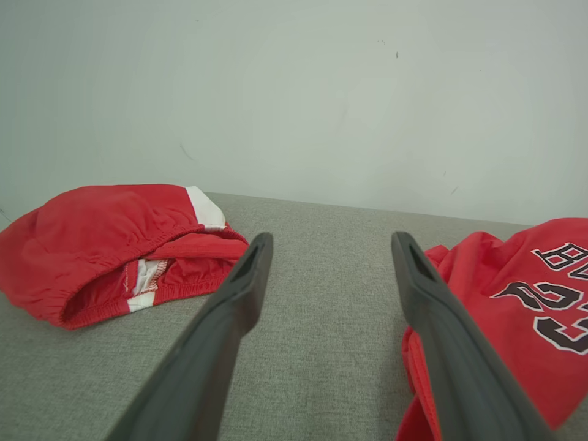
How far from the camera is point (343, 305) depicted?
25.4 centimetres

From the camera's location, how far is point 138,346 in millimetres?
218

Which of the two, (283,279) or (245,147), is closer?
(283,279)

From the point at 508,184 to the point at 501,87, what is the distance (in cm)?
19.5

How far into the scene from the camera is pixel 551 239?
29.5 centimetres

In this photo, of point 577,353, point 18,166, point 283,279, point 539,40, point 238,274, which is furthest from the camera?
point 18,166

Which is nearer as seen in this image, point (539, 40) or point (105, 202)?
point (105, 202)

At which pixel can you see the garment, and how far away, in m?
[549, 293], 0.234 m

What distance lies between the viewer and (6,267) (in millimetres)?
244

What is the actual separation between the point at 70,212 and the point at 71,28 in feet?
1.440

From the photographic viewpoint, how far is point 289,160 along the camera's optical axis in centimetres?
59.0

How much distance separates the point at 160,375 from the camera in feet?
0.205

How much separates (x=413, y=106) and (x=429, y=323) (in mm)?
545

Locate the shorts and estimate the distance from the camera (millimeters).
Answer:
(102, 238), 270 millimeters

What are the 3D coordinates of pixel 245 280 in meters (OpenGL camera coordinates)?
(-0.014, -0.017, -0.086)

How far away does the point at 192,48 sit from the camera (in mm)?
523

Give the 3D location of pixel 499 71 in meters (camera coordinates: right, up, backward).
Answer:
(0.367, 0.269, -0.488)

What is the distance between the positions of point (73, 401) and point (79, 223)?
0.151 meters

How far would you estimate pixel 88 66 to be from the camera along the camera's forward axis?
549mm
